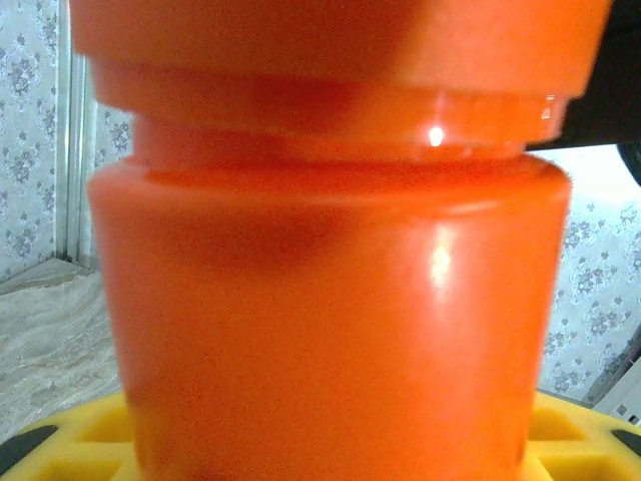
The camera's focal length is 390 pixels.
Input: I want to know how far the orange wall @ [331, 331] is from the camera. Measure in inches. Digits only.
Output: 1.7
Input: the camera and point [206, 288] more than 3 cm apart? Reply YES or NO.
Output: YES
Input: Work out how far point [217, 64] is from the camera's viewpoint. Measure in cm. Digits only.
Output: 4.2
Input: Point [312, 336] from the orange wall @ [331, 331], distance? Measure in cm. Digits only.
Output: 0.2
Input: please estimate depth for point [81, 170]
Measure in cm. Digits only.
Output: 67.4
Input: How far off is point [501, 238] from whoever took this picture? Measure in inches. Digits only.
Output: 1.8
